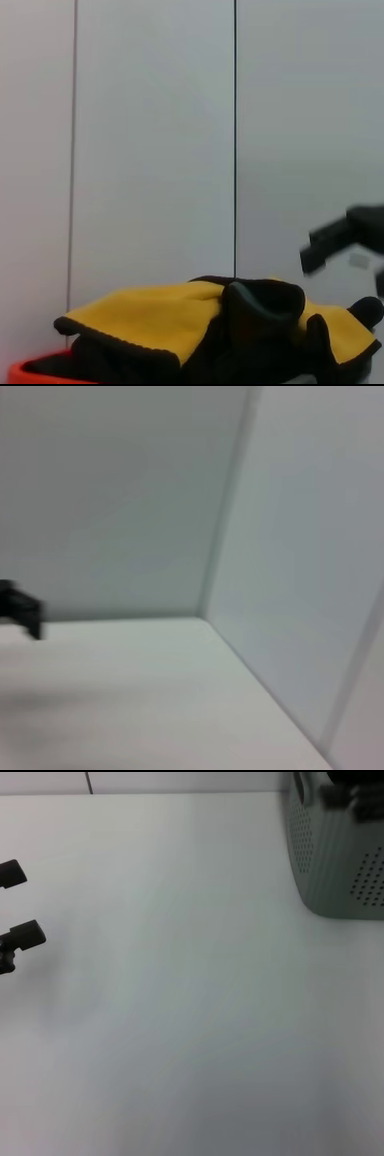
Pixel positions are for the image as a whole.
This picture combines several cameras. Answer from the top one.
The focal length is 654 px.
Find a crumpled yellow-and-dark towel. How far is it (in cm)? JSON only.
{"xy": [218, 334], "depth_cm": 57.3}
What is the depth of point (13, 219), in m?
0.578
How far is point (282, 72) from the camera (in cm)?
100.4
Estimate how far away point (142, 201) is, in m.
0.773
